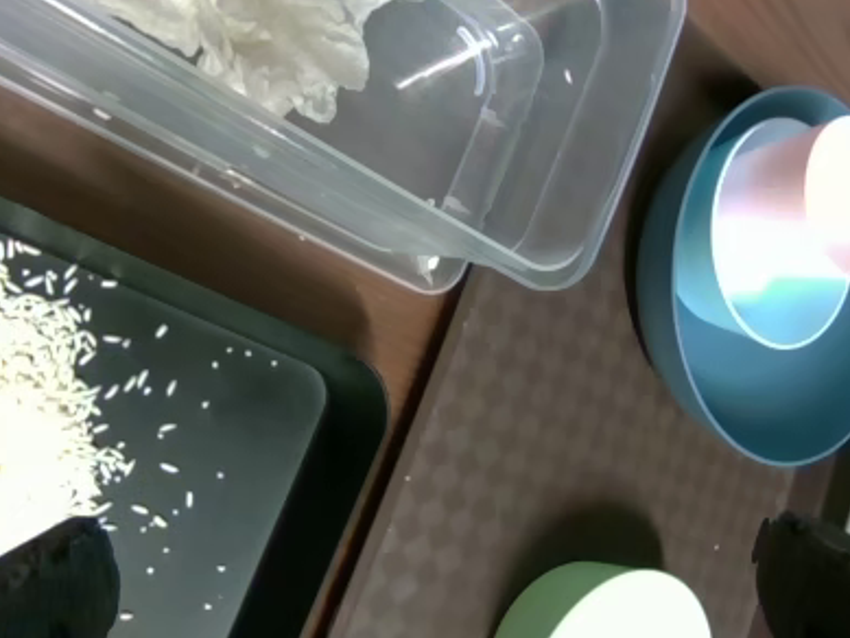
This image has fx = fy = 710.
To line the gripper up with the mint-green bowl at (604, 628), it should move 92 millimetres right and 247 millimetres down.
To grasp the small pale-blue bowl at (783, 400), the jaws have to slide right.
With the gripper as reference, the pink cup sits to the right.
